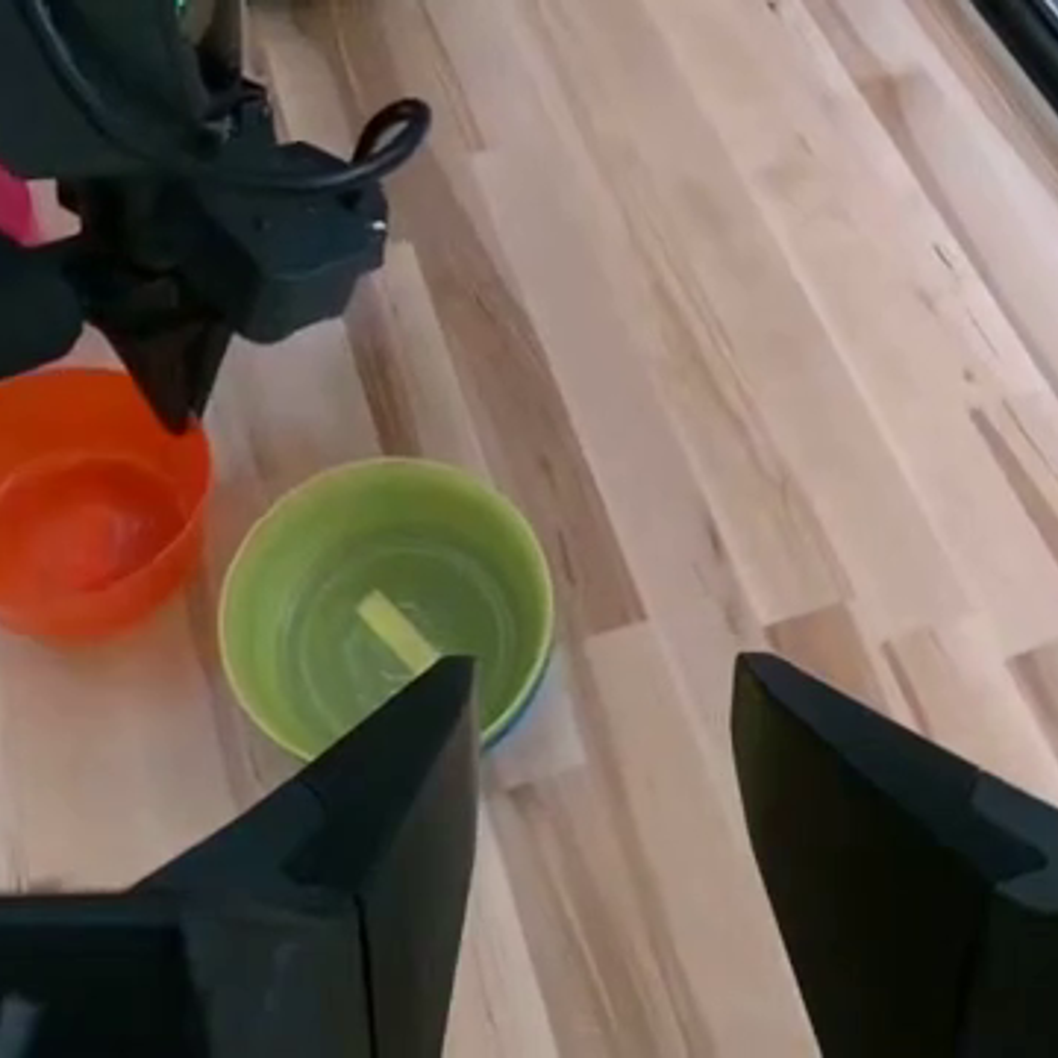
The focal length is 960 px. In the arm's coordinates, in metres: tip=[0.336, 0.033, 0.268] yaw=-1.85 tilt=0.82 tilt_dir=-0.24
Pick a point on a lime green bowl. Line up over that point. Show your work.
Lime green bowl: at (386, 574)
Where the gripper would land: (585, 913)
Error right in the picture: about -0.080 m
Error up in the picture: about 0.128 m
Picture right, in the arm's axes = (cos(yaw), sin(yaw)) = (cos(-1.85), sin(-1.85)) = (-0.276, -0.961)
Picture up, in the arm's axes = (-sin(yaw), cos(yaw)) = (0.961, -0.276)
Move = error right * picture right + error up * picture up = -0.080 * (-0.276, -0.961) + 0.128 * (0.961, -0.276) = (0.145, 0.042) m
Goal = tip + move = (0.336, 0.033) + (0.145, 0.042) = (0.481, 0.075) m
Distance to move = sqrt(0.145^2 + 0.042^2) = 0.151 m
Lined up before moving (within 0.02 m)? 0.151 >= 0.02, so no
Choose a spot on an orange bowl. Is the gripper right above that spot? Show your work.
Orange bowl: at (48, 483)
Where the gripper would land: (585, 913)
Error right in the picture: about -0.242 m
Error up in the picture: about 0.180 m
Picture right, in the arm's axes = (cos(yaw), sin(yaw)) = (cos(-1.85), sin(-1.85)) = (-0.276, -0.961)
Picture up, in the arm's axes = (-sin(yaw), cos(yaw)) = (0.961, -0.276)
Move = error right * picture right + error up * picture up = -0.242 * (-0.276, -0.961) + 0.180 * (0.961, -0.276) = (0.240, 0.183) m
Goal = tip + move = (0.336, 0.033) + (0.240, 0.183) = (0.576, 0.216) m
Distance to move = sqrt(0.240^2 + 0.183^2) = 0.302 m
Lined up (within 0.02 m)? 0.302 >= 0.02, so no
